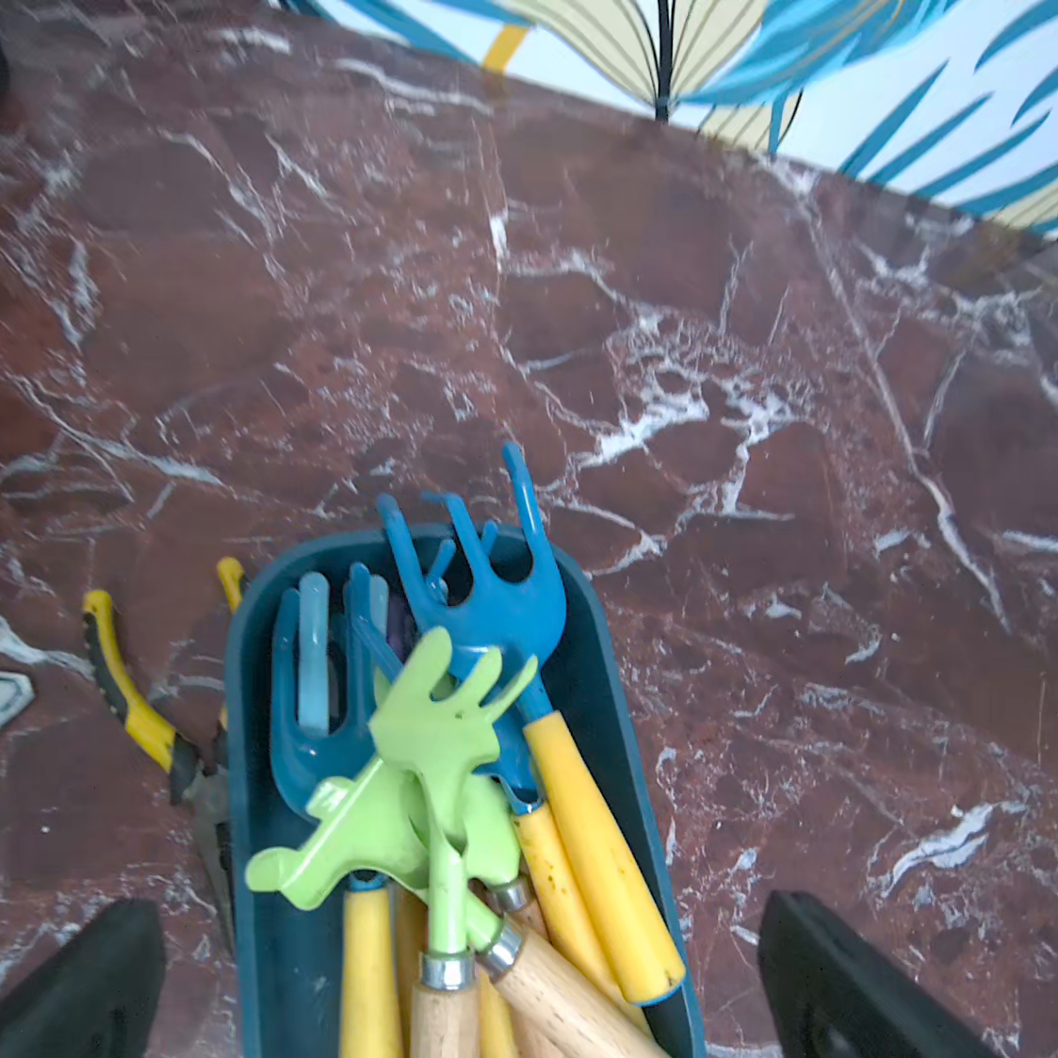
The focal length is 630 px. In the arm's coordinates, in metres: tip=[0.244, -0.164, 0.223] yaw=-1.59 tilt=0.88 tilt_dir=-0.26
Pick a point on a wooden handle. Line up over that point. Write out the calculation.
Wooden handle: at (546, 986)
Where the gripper would land: (347, 871)
Error right in the picture ≈ 0.071 m
Error up in the picture ≈ -0.036 m
Picture right, in the arm's axes = (cos(yaw), sin(yaw)) = (cos(-1.59), sin(-1.59)) = (-0.019, -1.000)
Picture up, in the arm's axes = (-sin(yaw), cos(yaw)) = (1.000, -0.019)
Move = error right × picture right + error up × picture up = 0.071 × (-0.019, -1.000) + (-0.036) × (1.000, -0.019) = (-0.037, -0.070) m
New position = tip + move = (0.244, -0.164) + (-0.037, -0.070) = (0.207, -0.234) m
Distance to move = √((-0.037)² + (-0.070)²) = 0.079 m
Lined up before the move (within 0.02 m)? 0.079 ≥ 0.02, so no
